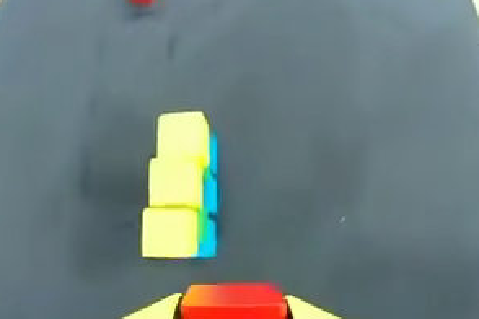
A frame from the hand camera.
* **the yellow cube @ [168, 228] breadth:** 4 cm.
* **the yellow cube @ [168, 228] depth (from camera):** 21 cm.
